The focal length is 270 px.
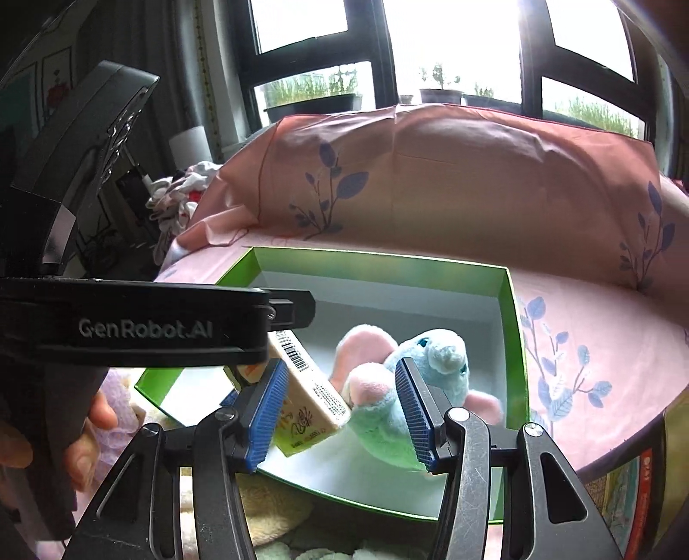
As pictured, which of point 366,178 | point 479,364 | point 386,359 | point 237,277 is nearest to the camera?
point 386,359

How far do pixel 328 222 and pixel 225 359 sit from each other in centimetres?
44.0

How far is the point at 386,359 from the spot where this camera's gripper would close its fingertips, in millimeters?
61

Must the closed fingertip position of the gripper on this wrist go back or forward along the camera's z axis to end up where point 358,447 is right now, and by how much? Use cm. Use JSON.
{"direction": "forward", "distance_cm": 4.9}

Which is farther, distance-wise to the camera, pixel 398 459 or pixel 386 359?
pixel 386 359

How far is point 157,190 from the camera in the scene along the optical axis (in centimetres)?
51.3

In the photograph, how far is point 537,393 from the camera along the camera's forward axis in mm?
179

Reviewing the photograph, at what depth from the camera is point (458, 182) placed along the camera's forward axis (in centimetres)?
34.6

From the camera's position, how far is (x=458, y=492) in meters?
0.045

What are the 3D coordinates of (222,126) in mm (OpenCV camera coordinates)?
(-569, -807, 986)

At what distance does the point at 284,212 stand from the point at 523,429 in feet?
1.717

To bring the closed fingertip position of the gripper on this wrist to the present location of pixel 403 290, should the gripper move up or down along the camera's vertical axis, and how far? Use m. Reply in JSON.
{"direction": "up", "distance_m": 0.041}

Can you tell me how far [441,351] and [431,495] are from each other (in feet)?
0.357

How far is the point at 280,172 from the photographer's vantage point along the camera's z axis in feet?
1.524

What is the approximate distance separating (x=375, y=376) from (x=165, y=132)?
150.5 cm

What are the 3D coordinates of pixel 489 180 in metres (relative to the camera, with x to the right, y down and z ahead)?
(0.219, -0.170, 0.324)

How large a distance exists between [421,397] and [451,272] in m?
0.167

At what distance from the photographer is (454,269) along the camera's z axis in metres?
0.224

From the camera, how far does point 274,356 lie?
116 mm

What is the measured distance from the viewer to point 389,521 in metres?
0.131

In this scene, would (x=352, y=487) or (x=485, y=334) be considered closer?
(x=352, y=487)

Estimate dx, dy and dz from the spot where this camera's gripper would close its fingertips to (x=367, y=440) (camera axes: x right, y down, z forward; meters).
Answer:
(0.015, 0.054, 0.019)

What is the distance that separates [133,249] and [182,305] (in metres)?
2.415

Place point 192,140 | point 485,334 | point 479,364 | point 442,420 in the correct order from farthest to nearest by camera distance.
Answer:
point 192,140 > point 485,334 > point 479,364 > point 442,420

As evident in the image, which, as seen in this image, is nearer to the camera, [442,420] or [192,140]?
[442,420]

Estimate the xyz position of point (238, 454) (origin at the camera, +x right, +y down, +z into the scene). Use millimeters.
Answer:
(-30, 46, 63)

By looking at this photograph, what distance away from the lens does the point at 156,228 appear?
40.67 inches
